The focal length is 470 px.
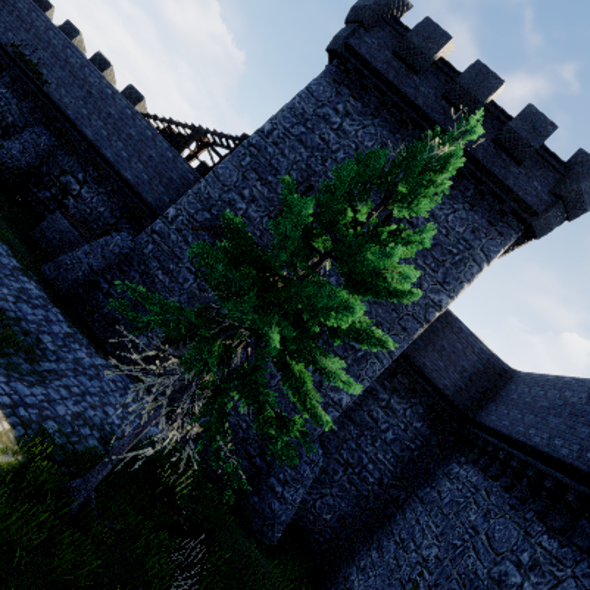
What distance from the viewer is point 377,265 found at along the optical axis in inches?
316

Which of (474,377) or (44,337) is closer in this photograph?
(44,337)

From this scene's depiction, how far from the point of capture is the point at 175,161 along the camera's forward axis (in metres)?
21.3

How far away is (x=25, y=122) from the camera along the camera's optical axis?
2256 centimetres

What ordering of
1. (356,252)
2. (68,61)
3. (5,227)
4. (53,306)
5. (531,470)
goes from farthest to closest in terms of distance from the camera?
(68,61), (5,227), (53,306), (531,470), (356,252)

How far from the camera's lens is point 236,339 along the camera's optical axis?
8.69 metres

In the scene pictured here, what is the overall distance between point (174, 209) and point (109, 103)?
822 centimetres

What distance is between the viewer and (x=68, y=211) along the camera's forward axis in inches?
861

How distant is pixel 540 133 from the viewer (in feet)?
52.9

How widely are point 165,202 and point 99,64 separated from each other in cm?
1233

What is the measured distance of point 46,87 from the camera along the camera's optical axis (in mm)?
22152

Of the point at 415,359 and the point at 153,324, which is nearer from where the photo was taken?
the point at 153,324

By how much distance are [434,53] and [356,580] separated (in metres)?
18.6

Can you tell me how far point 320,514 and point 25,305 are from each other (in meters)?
13.1

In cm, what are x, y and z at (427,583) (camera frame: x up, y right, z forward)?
(-737, 343, 1264)

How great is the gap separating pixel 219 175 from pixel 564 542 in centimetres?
1499

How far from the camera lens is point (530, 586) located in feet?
31.4

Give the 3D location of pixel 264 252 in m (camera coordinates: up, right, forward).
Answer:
(0.87, -0.60, 9.22)

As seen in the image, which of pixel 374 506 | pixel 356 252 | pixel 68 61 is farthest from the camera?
pixel 68 61

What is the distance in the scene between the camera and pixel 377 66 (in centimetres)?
1729

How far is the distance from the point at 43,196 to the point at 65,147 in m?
2.55

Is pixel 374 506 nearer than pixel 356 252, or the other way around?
pixel 356 252

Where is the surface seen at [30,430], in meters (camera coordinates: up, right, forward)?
(-2.66, -5.29, 9.77)
